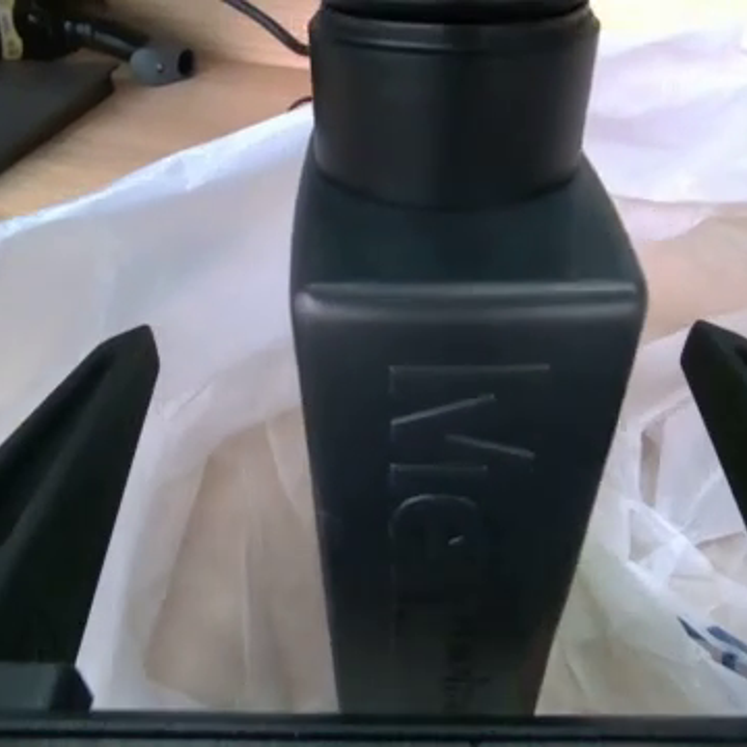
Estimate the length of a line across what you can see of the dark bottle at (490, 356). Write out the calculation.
Real size ≈ 3.4 cm
Opposite edges: (297, 356), (631, 356)
Apparent size = 631 - 297 = 334 px
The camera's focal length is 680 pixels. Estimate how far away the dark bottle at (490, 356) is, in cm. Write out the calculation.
Distance from the camera = focal length × real size / apparent size = 680 × 3.4 / 334 = 6.9 cm
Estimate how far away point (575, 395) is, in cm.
7.2
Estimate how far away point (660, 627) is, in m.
0.141
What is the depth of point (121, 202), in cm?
11.1
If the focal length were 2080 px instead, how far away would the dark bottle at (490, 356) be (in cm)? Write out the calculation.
Distance from the camera = focal length × real size / apparent size = 2080 × 3.4 / 334 = 21.2 cm
